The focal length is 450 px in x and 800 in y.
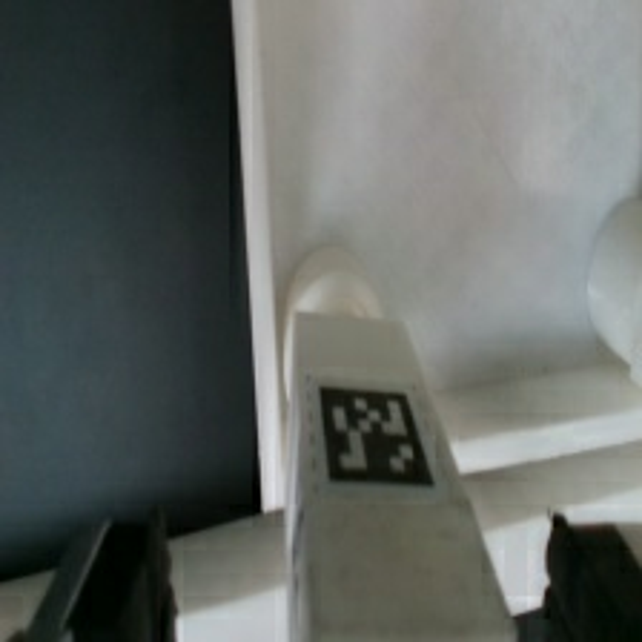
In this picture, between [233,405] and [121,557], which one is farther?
[233,405]

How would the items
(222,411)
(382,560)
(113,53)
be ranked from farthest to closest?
(222,411) > (113,53) > (382,560)

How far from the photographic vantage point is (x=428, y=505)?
3.13 inches

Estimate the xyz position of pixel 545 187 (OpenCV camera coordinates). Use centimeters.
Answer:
(8.0, -2.6, 16.5)

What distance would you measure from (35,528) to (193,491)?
57 mm

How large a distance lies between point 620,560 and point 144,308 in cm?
14.2

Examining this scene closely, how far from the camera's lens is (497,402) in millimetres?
163

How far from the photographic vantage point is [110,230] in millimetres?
154

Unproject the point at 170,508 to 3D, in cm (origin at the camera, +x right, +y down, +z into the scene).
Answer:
(-5.8, 4.1, 17.0)

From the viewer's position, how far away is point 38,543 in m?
0.17

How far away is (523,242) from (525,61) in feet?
0.12

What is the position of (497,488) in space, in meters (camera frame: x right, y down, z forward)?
(0.062, 0.035, 0.163)

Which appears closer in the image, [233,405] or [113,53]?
[113,53]

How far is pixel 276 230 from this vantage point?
0.16m

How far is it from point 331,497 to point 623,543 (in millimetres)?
49

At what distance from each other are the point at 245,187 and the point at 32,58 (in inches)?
3.05

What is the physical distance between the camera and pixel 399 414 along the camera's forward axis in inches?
3.78

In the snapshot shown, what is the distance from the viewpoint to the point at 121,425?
0.16 meters

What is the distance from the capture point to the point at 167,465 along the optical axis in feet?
0.55

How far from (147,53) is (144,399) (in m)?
0.07

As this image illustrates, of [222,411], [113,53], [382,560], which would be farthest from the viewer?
[222,411]

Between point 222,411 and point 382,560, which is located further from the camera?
point 222,411

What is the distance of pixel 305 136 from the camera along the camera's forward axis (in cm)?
15.4
